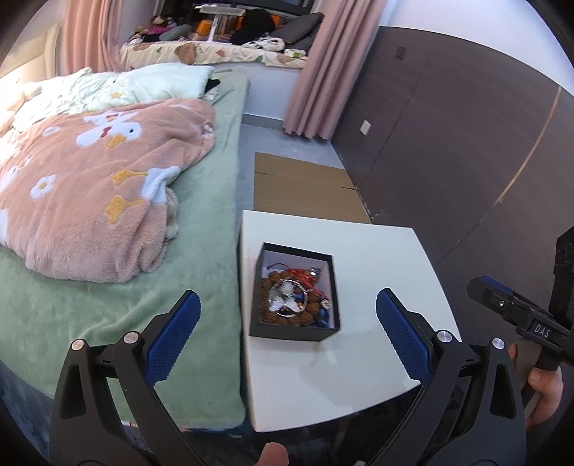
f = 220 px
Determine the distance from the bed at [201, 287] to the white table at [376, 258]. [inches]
13.4
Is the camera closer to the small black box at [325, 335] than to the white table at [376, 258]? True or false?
True
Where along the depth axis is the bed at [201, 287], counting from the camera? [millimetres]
293
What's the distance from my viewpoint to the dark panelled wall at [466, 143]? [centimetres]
63.0
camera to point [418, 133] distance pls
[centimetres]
90.0
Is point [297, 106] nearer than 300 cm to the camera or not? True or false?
True
